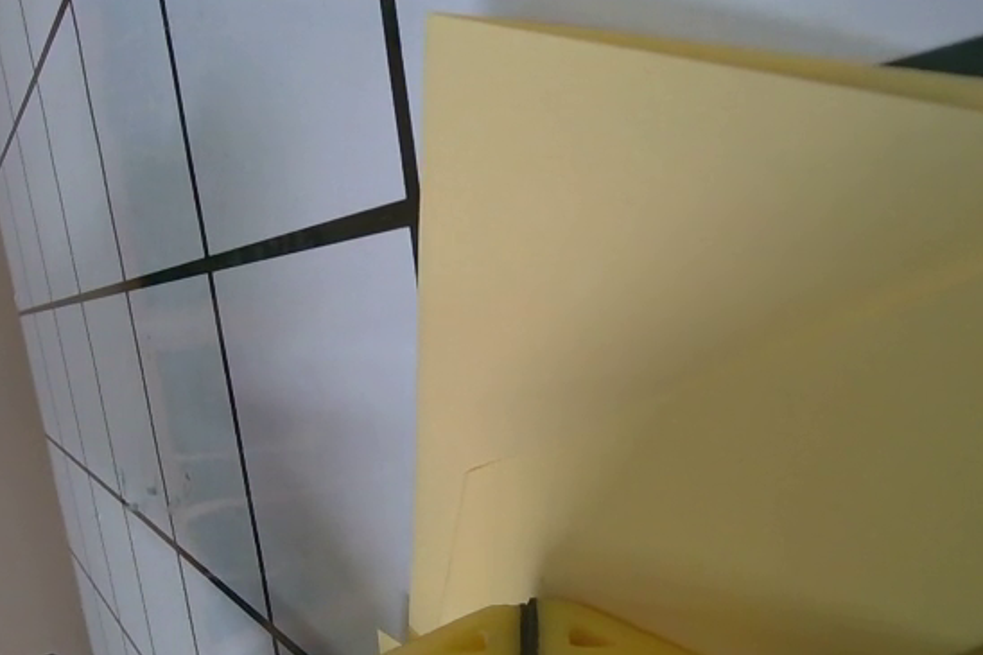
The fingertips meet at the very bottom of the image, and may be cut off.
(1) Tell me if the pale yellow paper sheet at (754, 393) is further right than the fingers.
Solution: Yes
